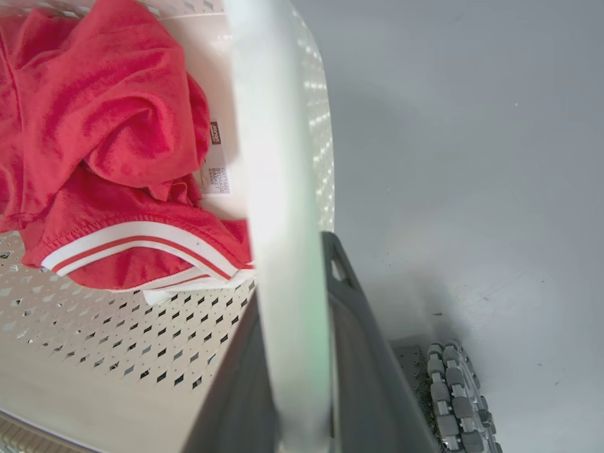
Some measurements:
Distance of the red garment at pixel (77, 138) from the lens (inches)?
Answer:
Around 7.1 inches.
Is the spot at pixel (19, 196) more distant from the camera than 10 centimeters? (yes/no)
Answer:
Yes.
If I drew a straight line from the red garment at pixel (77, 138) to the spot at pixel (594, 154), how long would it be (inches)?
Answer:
approx 20.9 inches
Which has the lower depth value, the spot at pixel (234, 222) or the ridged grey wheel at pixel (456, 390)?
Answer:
the spot at pixel (234, 222)
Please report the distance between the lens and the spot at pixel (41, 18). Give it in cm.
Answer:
I'd estimate 19.3 centimeters.
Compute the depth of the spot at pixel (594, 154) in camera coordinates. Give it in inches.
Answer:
I'd estimate 14.6 inches.
